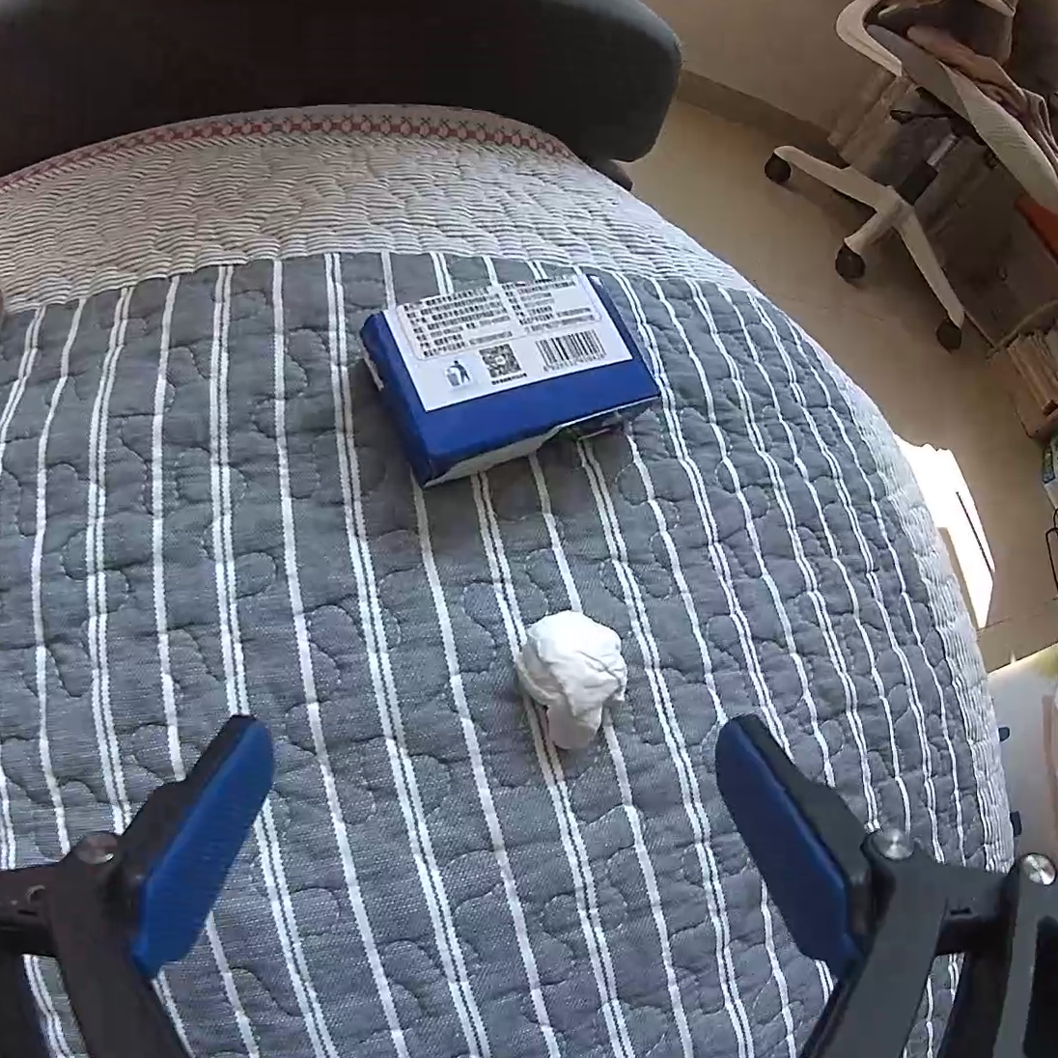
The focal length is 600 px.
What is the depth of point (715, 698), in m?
0.191
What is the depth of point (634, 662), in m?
0.188
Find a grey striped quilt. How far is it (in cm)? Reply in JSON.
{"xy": [483, 968], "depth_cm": 14.1}
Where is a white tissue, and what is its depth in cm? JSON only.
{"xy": [569, 658], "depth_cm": 16.1}
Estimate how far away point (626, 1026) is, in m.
0.141
